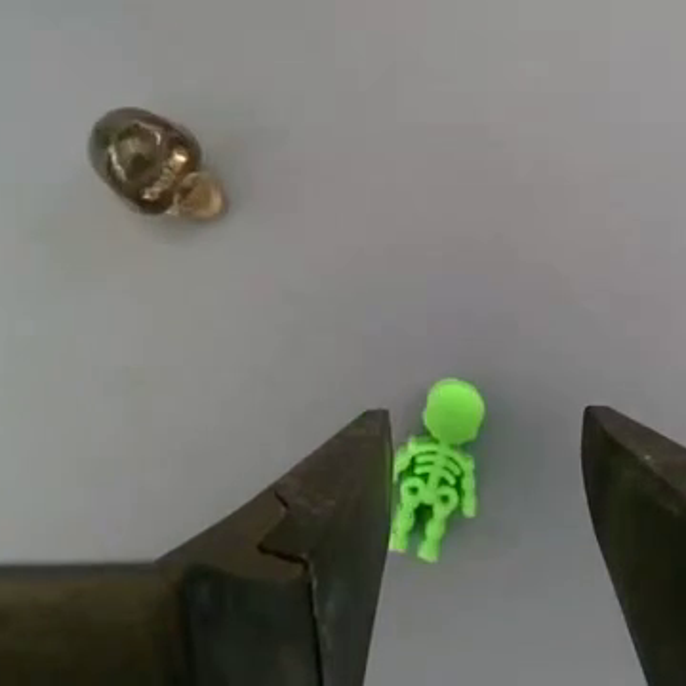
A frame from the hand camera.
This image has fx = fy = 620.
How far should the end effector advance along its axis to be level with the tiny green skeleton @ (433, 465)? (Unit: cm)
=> 0.7 cm.
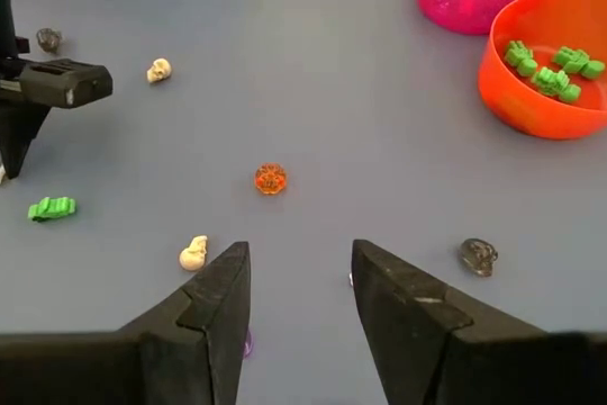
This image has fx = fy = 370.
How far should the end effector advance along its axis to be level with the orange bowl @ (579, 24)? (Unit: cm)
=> 22.3 cm.
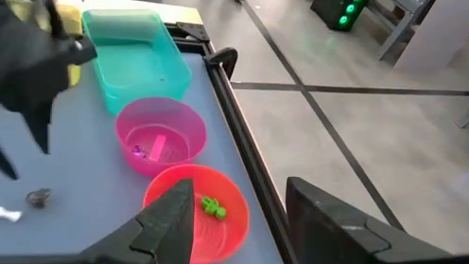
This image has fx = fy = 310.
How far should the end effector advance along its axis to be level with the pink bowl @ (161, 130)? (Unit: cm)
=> 33.3 cm.
